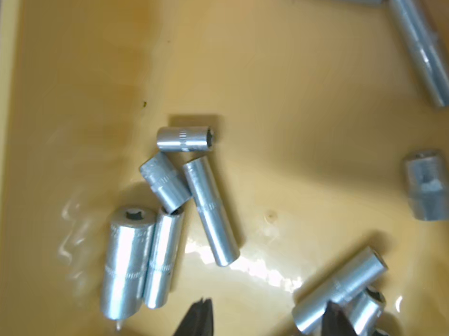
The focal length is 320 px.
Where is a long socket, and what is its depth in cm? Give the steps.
Location: (341, 290)
Opposite edges: (295, 324), (378, 256)
Size in the image = √((378 − 295)² + (324 − 256)²) = 107 px
True size ≈ 4.7 cm
Depth = focal length × true size / size in the image = 320 × 4.7 / 107 = 14.1 cm
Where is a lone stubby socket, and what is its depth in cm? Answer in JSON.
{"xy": [431, 183], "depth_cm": 12.2}
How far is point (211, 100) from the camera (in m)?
0.146
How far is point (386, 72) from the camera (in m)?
0.132
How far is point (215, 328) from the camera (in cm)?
16.3
